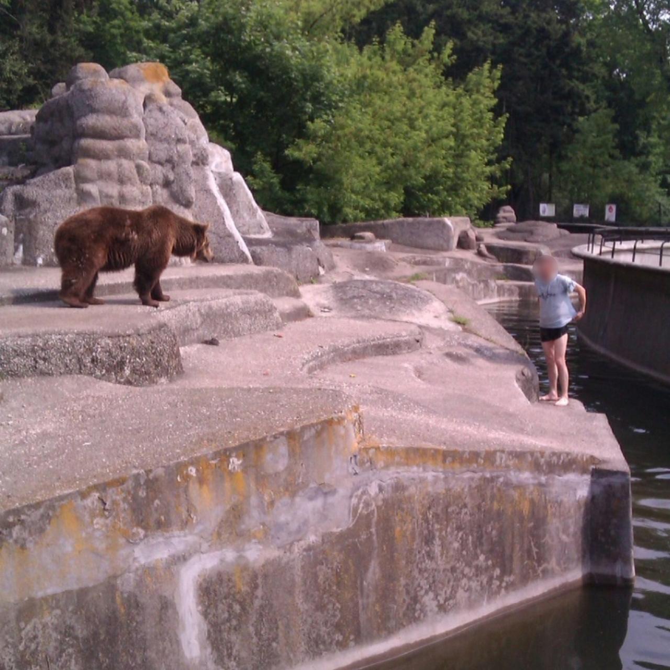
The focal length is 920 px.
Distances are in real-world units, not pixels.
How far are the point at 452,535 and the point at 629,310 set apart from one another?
33.9ft

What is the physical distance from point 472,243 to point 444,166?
2.23 m

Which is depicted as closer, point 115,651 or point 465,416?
point 115,651

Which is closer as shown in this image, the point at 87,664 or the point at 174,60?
the point at 87,664

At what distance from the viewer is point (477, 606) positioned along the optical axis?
5789mm

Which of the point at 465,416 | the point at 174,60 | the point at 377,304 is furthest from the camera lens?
the point at 174,60

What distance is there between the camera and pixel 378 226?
22.0 metres

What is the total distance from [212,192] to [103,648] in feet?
27.2

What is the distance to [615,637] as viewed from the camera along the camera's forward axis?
5.82 metres

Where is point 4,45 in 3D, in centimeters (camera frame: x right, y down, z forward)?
(-1081, -948, 3016)

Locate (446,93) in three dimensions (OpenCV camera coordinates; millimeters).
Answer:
(3336, -7229, 27641)

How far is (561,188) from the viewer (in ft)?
151

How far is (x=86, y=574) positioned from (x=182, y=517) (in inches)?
20.5

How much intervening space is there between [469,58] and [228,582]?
129 ft

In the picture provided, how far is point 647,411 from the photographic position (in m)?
11.8

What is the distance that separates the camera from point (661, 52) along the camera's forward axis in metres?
41.0

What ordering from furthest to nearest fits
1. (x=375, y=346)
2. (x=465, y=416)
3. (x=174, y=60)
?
(x=174, y=60)
(x=375, y=346)
(x=465, y=416)

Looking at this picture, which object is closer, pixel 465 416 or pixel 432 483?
pixel 432 483

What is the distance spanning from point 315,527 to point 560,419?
3270mm

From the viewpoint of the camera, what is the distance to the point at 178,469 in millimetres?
4324

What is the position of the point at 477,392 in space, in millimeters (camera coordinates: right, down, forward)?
(1240, 504, 8039)

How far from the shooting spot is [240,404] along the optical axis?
17.1 feet

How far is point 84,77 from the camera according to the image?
11383 millimetres
